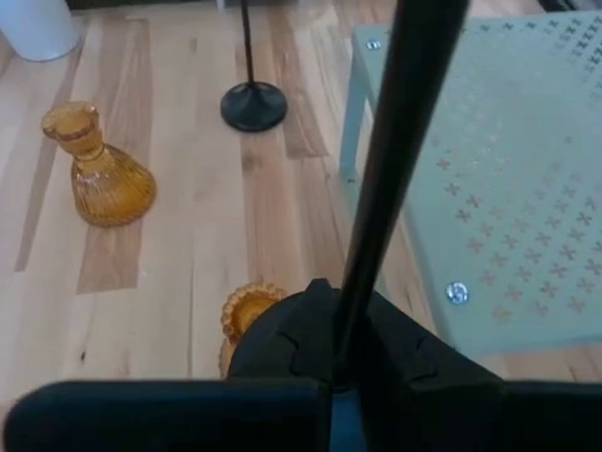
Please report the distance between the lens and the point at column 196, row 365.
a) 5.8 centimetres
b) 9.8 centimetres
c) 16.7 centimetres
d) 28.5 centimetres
d)

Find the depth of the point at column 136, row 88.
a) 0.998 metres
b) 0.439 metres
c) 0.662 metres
b)

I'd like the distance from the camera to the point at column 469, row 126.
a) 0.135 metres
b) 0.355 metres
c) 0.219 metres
c)

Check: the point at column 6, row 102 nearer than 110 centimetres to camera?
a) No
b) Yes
b)

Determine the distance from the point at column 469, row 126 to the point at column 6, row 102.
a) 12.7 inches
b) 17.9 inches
b)

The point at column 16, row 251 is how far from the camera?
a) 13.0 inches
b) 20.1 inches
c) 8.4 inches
a)

